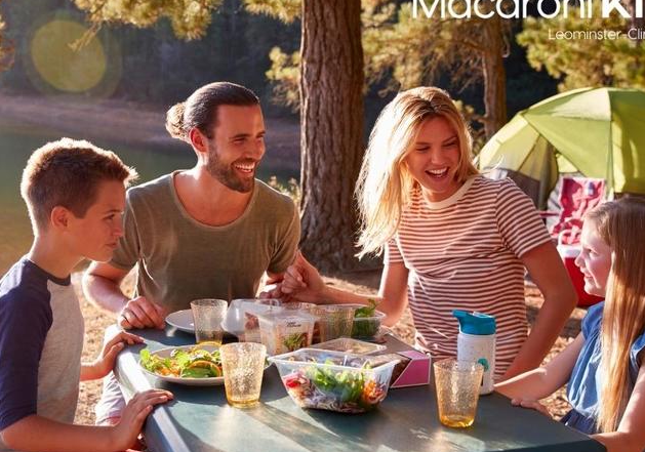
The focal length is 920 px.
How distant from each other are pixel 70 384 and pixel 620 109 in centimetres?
607

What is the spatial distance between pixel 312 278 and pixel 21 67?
3578cm

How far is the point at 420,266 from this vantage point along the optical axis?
2656 millimetres

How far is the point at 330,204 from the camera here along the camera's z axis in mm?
7280

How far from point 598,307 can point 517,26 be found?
17551mm

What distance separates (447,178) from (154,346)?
95 centimetres

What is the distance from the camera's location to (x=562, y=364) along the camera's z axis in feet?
6.77

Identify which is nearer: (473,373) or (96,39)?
(473,373)

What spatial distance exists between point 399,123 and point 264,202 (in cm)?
51

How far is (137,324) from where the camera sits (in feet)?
7.46

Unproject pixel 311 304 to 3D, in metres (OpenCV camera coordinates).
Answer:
(-0.03, 0.19, 2.15)

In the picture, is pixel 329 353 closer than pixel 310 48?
Yes

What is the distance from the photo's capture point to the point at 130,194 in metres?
2.67

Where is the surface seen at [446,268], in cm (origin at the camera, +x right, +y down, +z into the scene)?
(35, 12, 260)

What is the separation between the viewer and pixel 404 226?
8.79 feet

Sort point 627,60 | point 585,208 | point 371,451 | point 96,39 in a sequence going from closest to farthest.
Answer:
1. point 371,451
2. point 585,208
3. point 627,60
4. point 96,39

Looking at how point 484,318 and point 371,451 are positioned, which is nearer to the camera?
point 371,451

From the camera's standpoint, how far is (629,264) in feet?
6.30

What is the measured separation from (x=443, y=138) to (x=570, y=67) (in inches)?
327

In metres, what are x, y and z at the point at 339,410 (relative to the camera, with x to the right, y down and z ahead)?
(0.03, 0.33, 1.61)

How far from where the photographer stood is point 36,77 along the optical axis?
35.9 m

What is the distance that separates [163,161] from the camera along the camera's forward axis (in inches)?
887

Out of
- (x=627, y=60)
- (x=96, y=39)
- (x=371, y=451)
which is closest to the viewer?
(x=371, y=451)
